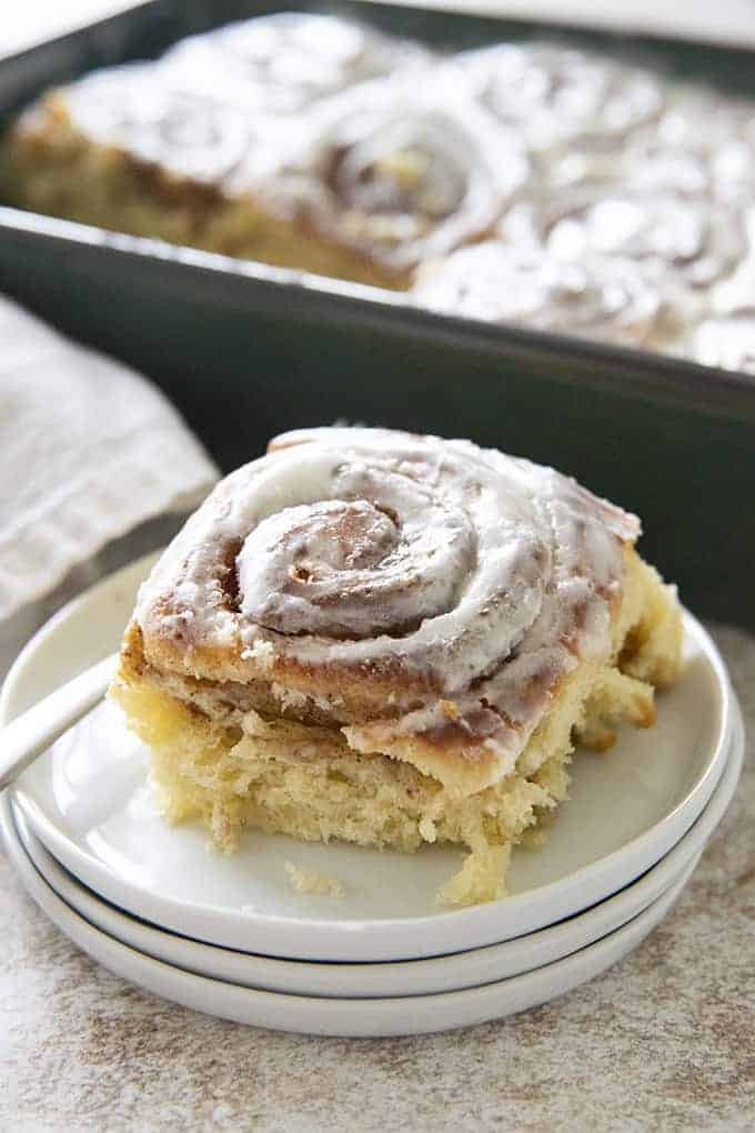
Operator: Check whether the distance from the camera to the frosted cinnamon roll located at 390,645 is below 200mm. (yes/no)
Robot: No
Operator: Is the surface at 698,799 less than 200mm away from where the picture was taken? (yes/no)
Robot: No
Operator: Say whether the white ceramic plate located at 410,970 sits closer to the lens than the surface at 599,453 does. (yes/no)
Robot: Yes
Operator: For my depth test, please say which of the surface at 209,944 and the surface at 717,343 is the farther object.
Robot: The surface at 717,343 is more distant.
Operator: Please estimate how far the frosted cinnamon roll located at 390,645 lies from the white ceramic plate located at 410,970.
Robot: Roughly 66mm in a straight line.
